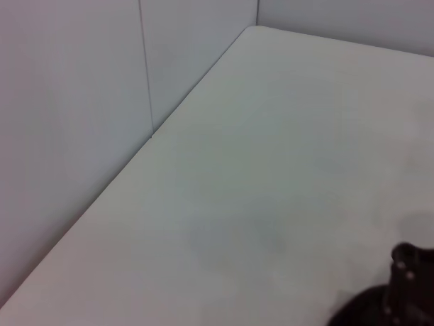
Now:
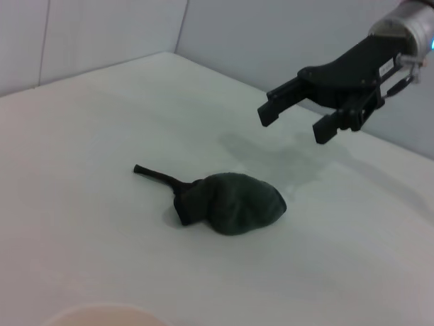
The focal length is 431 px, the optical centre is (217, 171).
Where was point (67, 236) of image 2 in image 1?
[235, 320]
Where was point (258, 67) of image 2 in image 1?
[352, 20]
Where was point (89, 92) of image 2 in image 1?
[197, 123]
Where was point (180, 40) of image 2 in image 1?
[260, 9]
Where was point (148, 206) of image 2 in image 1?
[292, 260]
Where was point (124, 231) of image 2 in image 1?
[281, 301]
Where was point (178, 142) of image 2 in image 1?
[295, 161]
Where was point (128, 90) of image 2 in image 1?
[229, 105]
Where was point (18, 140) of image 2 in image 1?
[160, 212]
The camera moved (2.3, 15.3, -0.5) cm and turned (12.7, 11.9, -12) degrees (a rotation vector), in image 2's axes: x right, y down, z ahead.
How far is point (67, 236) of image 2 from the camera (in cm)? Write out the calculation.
In image 1: (235, 320)
Lens distortion: small
Corrected for the turn = (235, 320) rotated by (-12.7, -11.9, 12) degrees = (95, 433)
Shift in y = 433 - 236 = 197 px
Pixels from centre = 433 - 171 = 262 px
Depth = (focal length · move down - pixels from centre · move ahead) / shift = (431 · 15.3 - 262 · (-0.5)) / 197 = (6594.3 - (-131)) / 197 = 6725.3 / 197 = 34.1 cm
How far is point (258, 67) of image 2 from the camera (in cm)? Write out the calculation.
In image 1: (352, 20)
Lens distortion: small
Corrected for the turn = (352, 20) rotated by (-12.7, -11.9, 12) degrees = (271, 144)
Shift in y = 144 - 67 = 77 px
Pixels from centre = 144 - 171 = -27 px
Depth = (focal length · move down - pixels from centre · move ahead) / shift = (431 · 15.3 - (-27) · (-0.5)) / 77 = (6594.3 - 13.5) / 77 = 6580.8 / 77 = 85.5 cm
